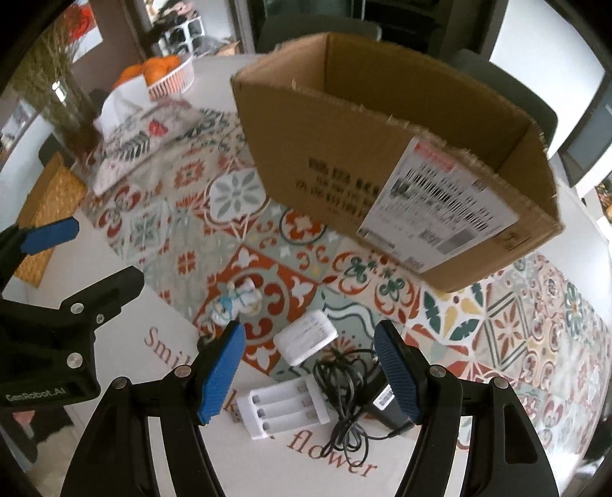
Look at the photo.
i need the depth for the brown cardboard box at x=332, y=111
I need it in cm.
About 11.1cm from the camera.
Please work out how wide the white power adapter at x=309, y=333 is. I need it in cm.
Probably around 2.8cm.
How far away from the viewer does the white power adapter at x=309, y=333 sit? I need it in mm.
It's 166mm away.
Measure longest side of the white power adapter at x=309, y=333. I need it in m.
Around 0.044m long.
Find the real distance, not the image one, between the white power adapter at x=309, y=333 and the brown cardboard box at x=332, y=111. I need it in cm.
That's roughly 14.6cm.
